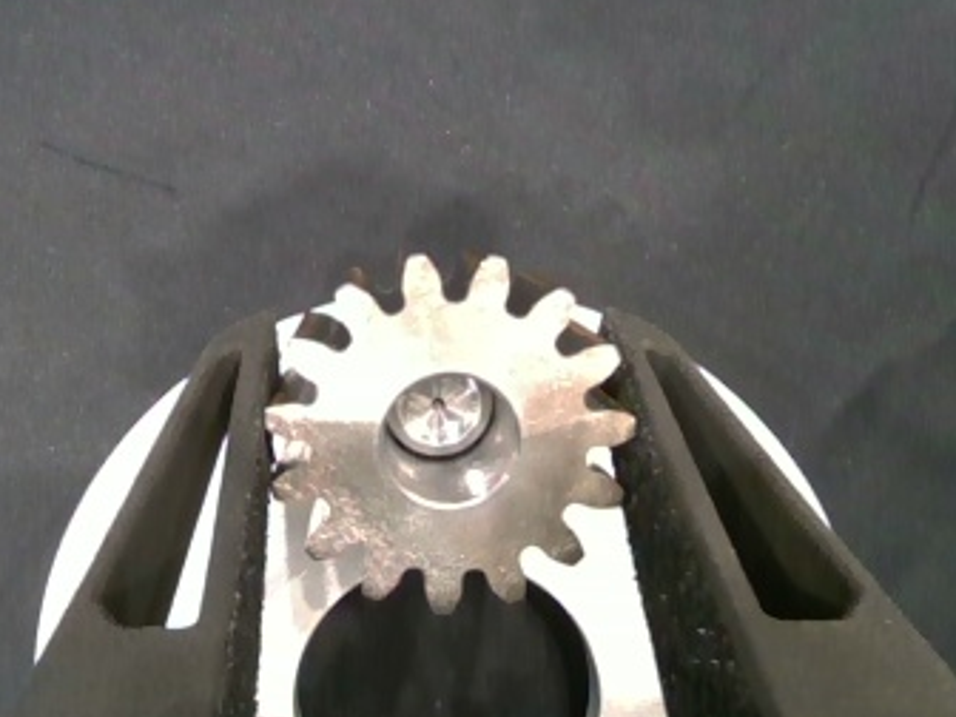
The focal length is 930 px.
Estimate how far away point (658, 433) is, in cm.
9.5
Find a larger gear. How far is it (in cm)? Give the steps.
Pixel: (439, 510)
Edge pixels: (450, 303), (450, 610)
Span in the image = 610 - 303 = 307 px
Physical span: about 3.5 cm
Distance from the camera = focal length * physical span / span in the image = 930 * 3.5 / 307 = 10.6 cm
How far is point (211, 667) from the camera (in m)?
0.073
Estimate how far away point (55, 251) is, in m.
0.155
